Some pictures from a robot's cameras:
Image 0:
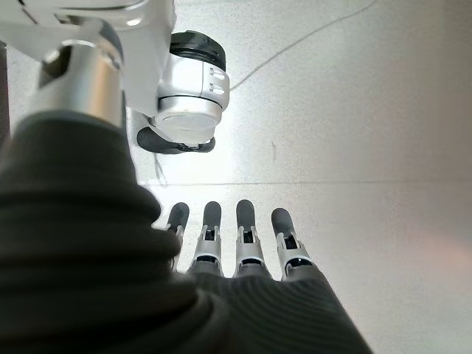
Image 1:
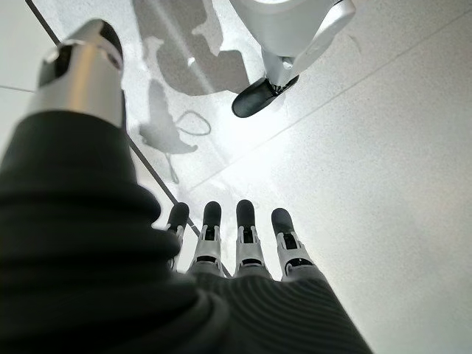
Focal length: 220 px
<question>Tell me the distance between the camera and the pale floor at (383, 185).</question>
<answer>52.4 centimeters</answer>
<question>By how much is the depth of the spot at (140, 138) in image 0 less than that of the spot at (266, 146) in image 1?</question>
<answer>7.9 centimeters</answer>
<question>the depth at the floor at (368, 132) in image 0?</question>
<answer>49.6 centimeters</answer>
